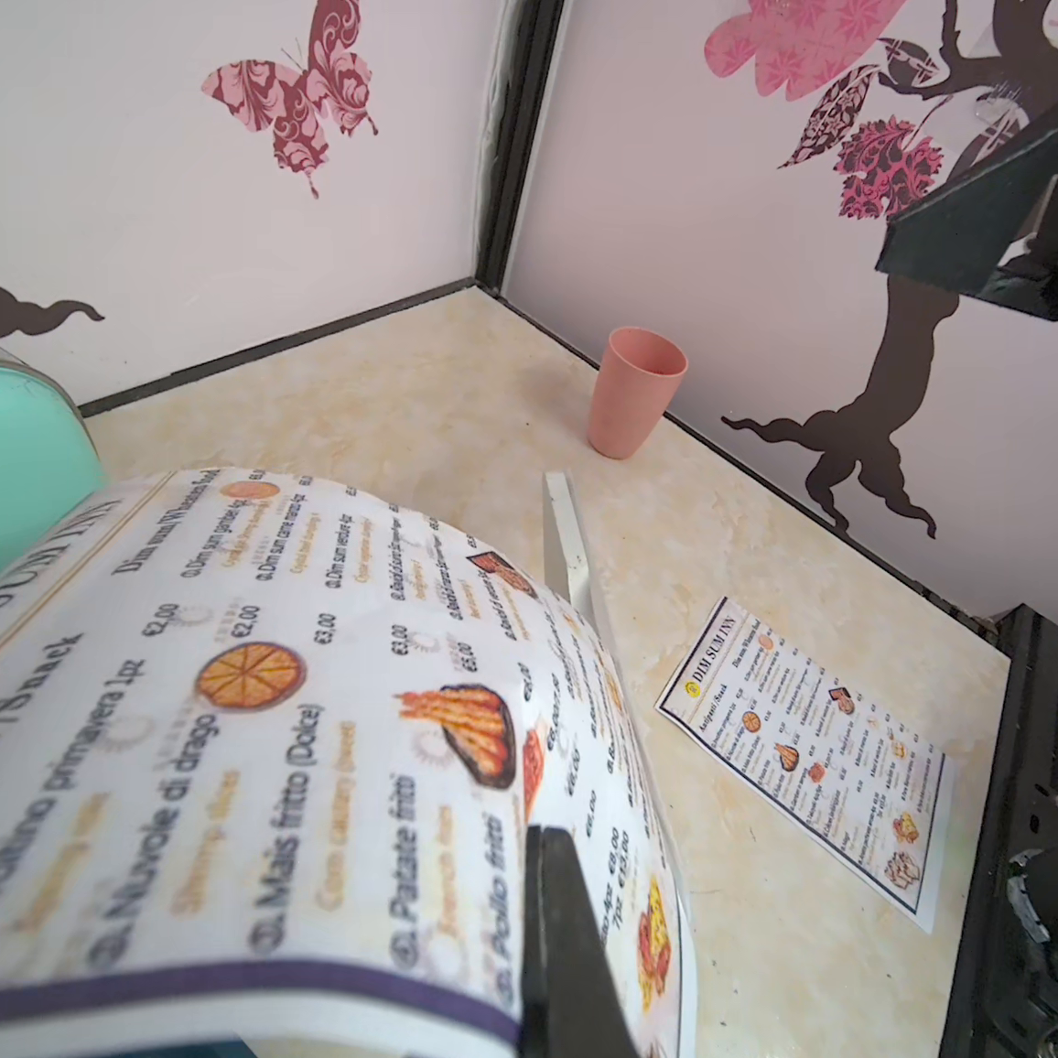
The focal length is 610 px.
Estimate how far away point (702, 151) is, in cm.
63.8
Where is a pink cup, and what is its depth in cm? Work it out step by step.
Location: (631, 417)
Opposite edges: (598, 378), (664, 411)
Apparent size = sqrt((664 - 598)^2 + (411 - 378)^2) = 74 px
Actual size ≈ 6.9 cm
Distance from the camera = focal length * actual size / apparent size = 610 * 6.9 / 74 = 56.9 cm
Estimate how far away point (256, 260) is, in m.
0.604
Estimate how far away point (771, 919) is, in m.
0.375
